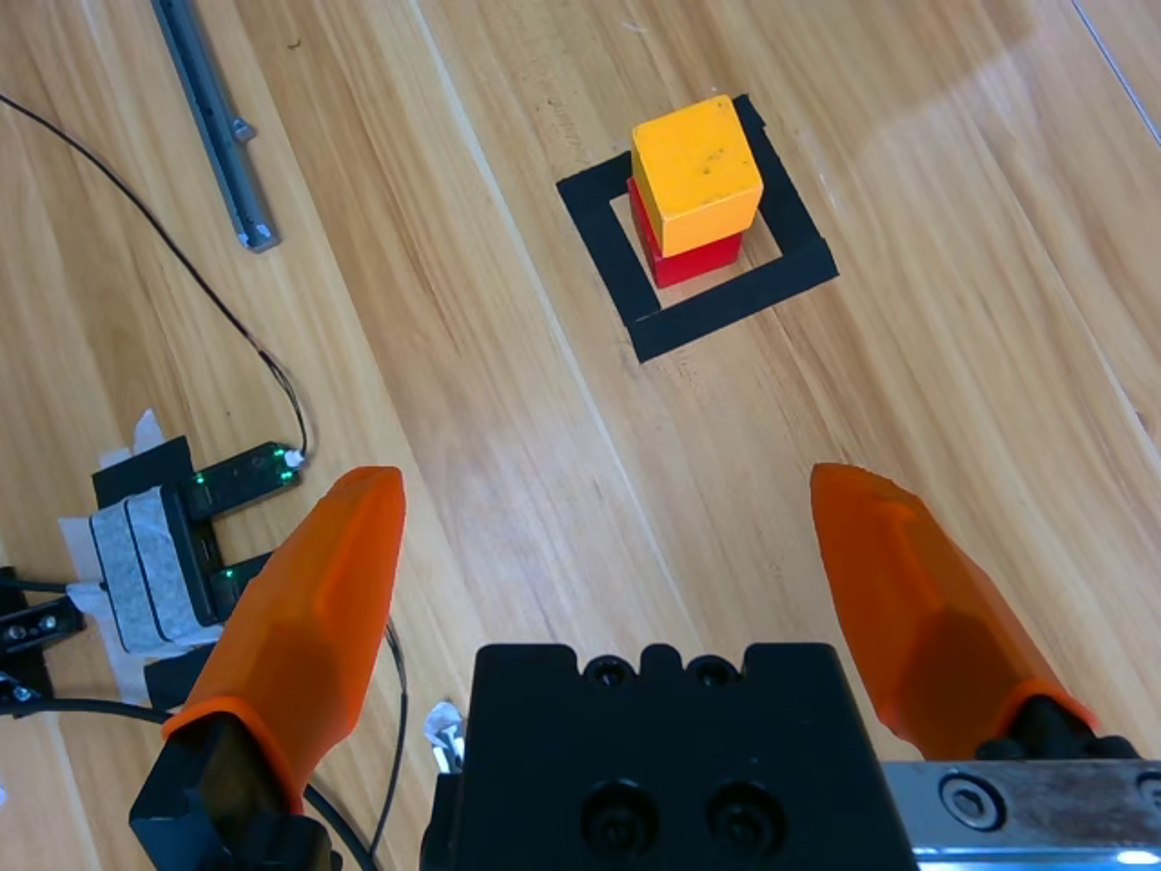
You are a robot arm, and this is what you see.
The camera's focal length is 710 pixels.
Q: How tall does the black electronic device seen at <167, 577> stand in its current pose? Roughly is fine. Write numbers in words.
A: twenty millimetres
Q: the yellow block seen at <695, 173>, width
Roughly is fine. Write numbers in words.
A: forty-three millimetres
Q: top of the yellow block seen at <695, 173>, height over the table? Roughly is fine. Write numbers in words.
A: eighty millimetres
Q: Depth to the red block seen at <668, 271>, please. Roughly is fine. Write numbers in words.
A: three hundred twenty-three millimetres
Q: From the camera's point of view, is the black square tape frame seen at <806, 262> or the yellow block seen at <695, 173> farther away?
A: the black square tape frame
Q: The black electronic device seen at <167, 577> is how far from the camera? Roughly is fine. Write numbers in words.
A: three hundred thirty-nine millimetres
